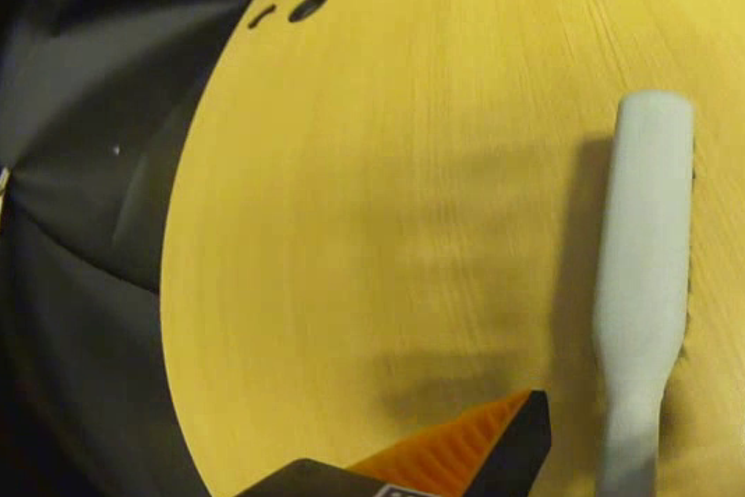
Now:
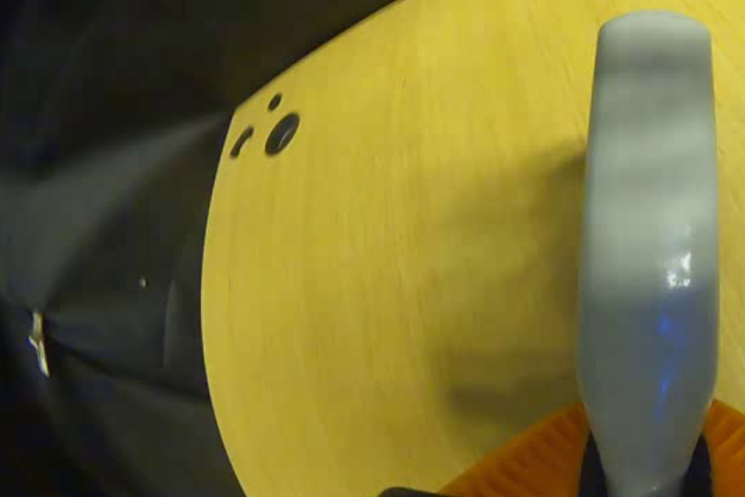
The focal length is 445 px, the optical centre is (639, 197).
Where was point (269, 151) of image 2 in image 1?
[289, 23]
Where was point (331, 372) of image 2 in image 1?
[319, 188]
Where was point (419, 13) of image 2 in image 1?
out of view
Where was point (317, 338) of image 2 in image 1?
[312, 161]
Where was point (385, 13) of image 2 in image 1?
out of view
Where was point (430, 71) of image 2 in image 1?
out of view
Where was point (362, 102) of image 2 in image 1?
out of view
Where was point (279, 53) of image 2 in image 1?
out of view
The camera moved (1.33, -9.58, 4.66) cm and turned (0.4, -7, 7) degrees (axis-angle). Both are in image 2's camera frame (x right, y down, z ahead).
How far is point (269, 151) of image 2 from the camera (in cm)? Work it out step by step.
Same point in image 1: (289, 23)
Lens distortion: too large to triangulate
Estimated depth ~ 28.4 cm
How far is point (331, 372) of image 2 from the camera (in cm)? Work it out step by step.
Same point in image 1: (319, 188)
Lens distortion: too large to triangulate
Estimated depth ~ 19.1 cm
